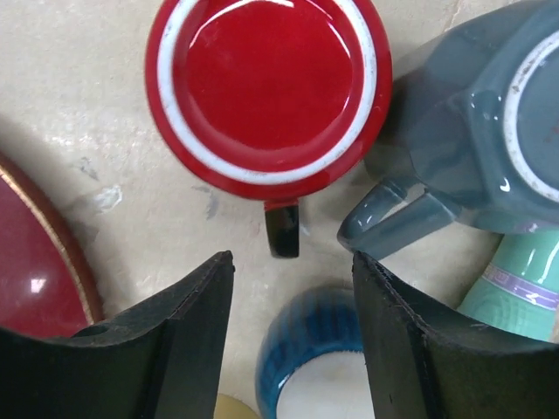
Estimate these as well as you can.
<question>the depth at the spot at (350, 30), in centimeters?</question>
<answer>I'd say 11.5 cm.</answer>
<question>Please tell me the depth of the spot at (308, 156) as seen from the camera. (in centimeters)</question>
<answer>Maybe 12.3 cm.</answer>
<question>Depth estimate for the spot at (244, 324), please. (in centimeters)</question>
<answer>Somewhere near 22.7 cm.</answer>
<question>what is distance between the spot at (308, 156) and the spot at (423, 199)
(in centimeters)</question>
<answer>Looks like 4.5 cm.</answer>
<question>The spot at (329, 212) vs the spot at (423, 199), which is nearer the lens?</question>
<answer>The spot at (423, 199), it seems.</answer>
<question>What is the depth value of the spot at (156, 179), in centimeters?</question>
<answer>I'd say 21.4 cm.</answer>
